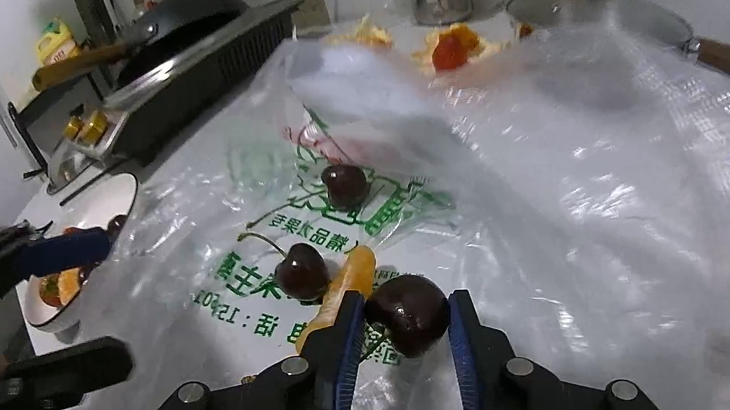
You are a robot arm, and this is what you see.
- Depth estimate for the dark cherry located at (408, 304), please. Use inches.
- 4.3 in
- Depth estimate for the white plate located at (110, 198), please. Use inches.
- 11.1 in
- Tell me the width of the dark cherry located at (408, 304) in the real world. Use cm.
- 2.7 cm
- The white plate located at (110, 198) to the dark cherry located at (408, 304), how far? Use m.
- 0.367 m
